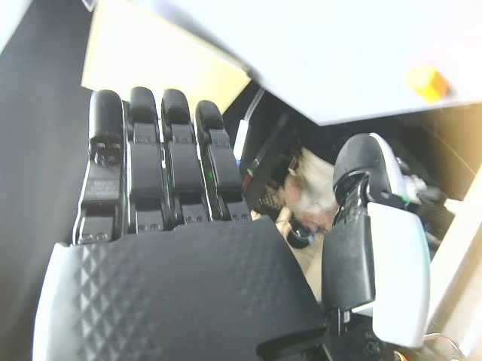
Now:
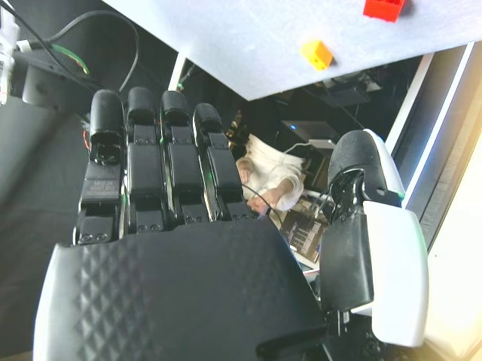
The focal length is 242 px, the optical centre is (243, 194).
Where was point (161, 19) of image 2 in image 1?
[236, 44]
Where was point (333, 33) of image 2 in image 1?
[457, 61]
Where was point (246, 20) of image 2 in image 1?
[340, 46]
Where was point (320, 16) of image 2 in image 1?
[445, 42]
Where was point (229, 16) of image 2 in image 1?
[318, 42]
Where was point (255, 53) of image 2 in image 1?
[341, 79]
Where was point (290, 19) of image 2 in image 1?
[399, 46]
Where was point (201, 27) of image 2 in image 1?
[280, 52]
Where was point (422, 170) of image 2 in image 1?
out of view
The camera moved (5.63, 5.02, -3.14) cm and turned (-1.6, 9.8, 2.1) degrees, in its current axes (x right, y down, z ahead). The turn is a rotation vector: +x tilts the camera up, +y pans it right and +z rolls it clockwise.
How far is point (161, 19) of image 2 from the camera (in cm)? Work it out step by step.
In image 1: (236, 44)
Lens distortion: too large to triangulate
Depth by eye ~ 40.2 cm
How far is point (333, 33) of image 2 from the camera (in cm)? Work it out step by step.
In image 1: (457, 61)
Lens distortion: too large to triangulate
Depth by eye ~ 28.1 cm
